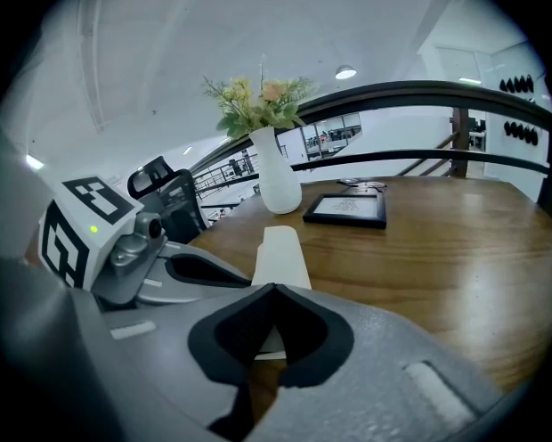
1. Am I right that the spot at pixel column 190, row 257 is closer to the camera than the spot at pixel column 230, row 131, or not?
yes
2. Am I right that the spot at pixel column 200, row 283 is closer to the camera than the spot at pixel column 192, row 184, or not?
yes
3. Am I right that the spot at pixel column 182, row 110 is closer to the camera than the spot at pixel column 217, row 267, or not?
no
4. how far away is the spot at pixel column 200, row 283 from the spot at pixel column 182, row 110
(in cm) A rough figure will do.
approximately 464 cm
5. Camera distance of the spot at pixel column 243, row 278? (in cm) A rough figure will do.
approximately 13 cm
6. So how far is the spot at pixel column 192, row 184 from the spot at pixel column 190, row 257? (in cm) A rough figure will do.
approximately 80 cm
